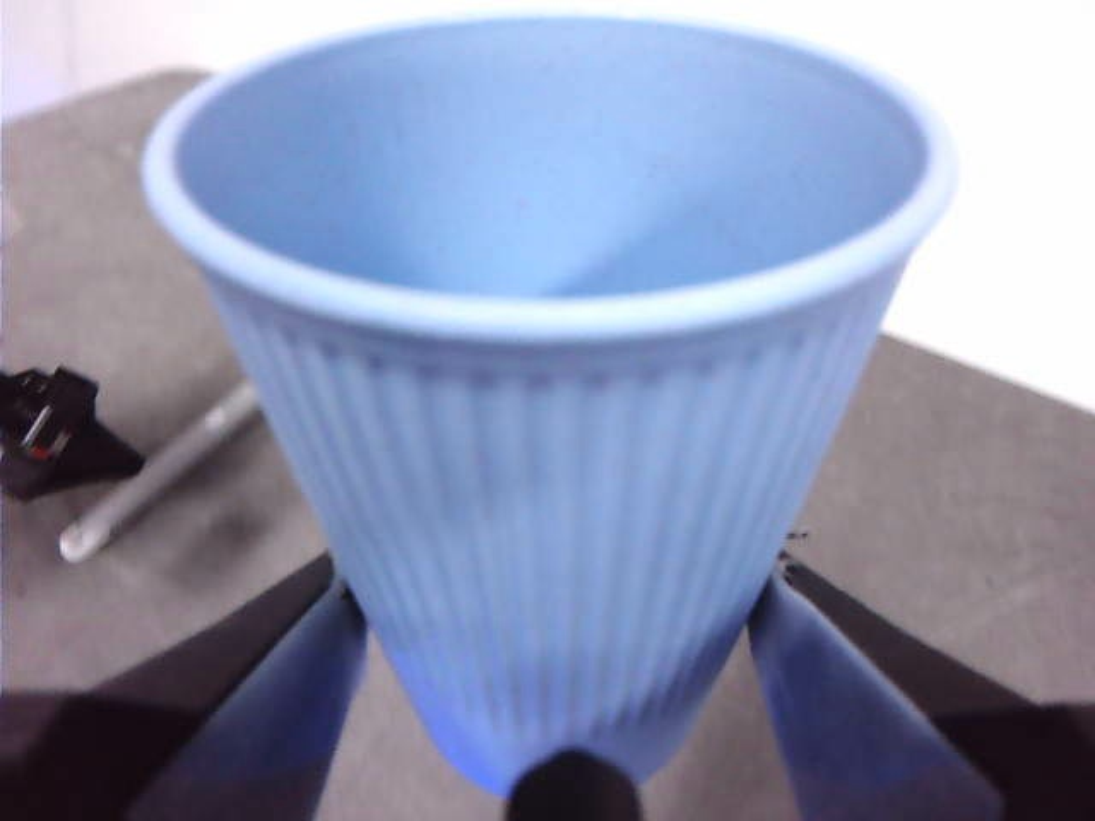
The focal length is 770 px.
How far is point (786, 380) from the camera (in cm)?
6.2
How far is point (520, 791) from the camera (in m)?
0.10
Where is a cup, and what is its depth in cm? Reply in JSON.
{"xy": [553, 274], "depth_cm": 12.4}
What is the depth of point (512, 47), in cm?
10.6
